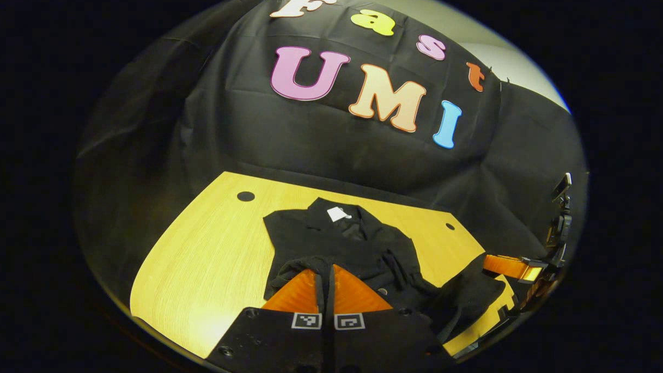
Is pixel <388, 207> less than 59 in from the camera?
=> yes
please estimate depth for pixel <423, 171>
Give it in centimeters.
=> 77.2 cm
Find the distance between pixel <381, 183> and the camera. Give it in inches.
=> 31.6 in
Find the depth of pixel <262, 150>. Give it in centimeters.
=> 67.9 cm
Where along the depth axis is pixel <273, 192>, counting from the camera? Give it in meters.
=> 0.500 m
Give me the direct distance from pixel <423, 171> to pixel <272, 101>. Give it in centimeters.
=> 78.1 cm
